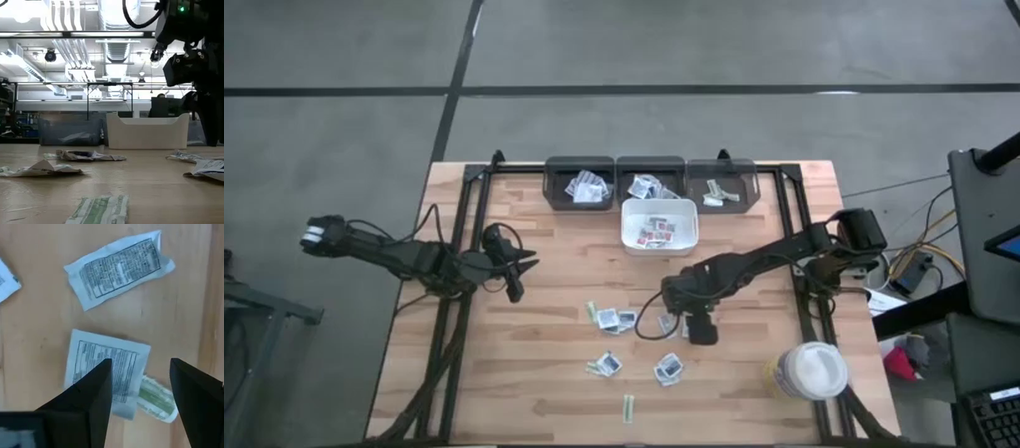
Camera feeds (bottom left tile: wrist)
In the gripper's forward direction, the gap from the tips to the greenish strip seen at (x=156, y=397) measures 1.3 centimeters.
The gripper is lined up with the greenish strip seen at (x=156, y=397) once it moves 0.9 centimeters right and 2.7 centimeters down.
